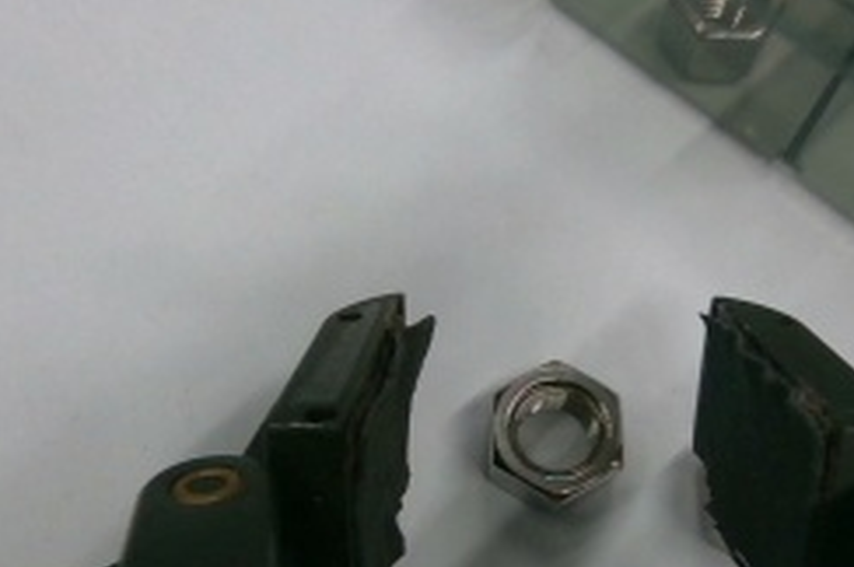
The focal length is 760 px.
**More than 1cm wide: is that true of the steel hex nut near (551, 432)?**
Yes.

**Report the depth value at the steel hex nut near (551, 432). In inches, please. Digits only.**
5.1

